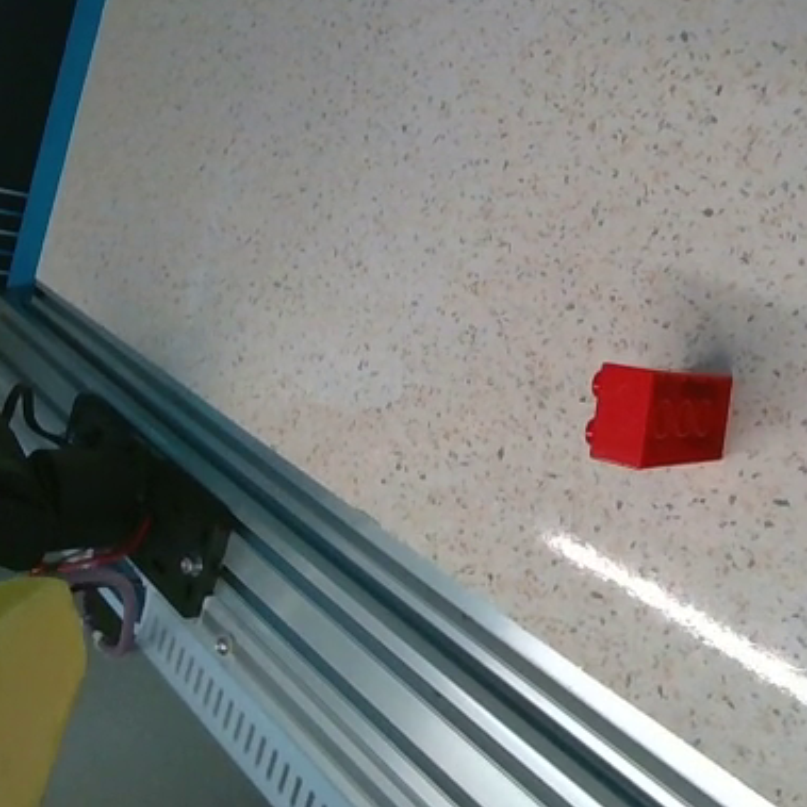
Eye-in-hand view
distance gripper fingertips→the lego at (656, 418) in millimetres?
188 mm
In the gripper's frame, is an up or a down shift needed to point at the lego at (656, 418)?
down
